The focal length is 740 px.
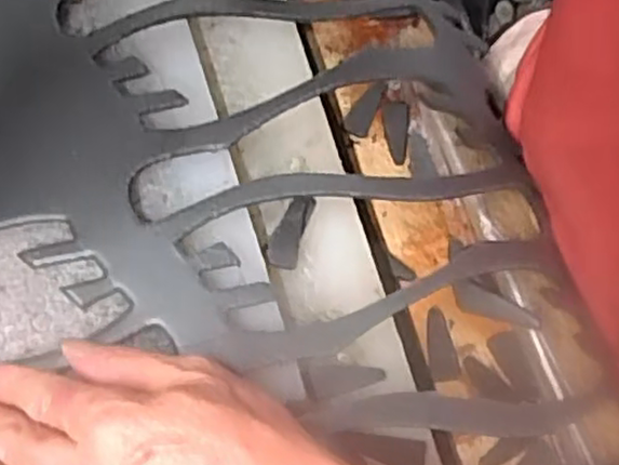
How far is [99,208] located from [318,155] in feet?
0.40

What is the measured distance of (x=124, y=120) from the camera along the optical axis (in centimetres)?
37.1

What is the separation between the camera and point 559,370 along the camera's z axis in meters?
0.38

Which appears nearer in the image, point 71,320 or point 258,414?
point 258,414

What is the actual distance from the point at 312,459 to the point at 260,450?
0.02 m

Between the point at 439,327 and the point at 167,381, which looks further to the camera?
the point at 439,327

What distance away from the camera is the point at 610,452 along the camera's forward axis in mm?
365

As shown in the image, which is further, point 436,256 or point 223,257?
point 436,256

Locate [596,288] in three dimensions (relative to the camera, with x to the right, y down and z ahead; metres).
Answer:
(0.133, 0.026, 0.351)

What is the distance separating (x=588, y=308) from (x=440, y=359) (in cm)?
8.1

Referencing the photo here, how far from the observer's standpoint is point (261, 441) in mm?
280

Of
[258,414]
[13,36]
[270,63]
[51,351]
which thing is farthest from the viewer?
[270,63]

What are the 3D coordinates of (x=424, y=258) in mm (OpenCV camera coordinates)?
(64, 16, 423)

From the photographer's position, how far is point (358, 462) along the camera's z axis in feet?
1.13

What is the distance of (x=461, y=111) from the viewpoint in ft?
1.32

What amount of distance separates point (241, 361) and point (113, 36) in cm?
18.3

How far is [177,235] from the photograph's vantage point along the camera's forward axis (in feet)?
1.16

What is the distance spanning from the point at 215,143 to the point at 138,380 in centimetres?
12.6

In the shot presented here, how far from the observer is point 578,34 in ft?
1.04

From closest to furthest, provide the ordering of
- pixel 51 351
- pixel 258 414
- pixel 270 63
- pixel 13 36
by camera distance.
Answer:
pixel 258 414 < pixel 51 351 < pixel 13 36 < pixel 270 63

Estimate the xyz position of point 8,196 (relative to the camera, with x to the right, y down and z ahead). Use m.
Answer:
(-0.147, -0.017, 0.356)

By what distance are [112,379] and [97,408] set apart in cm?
2.8

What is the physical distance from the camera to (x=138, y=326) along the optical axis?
34.2 cm
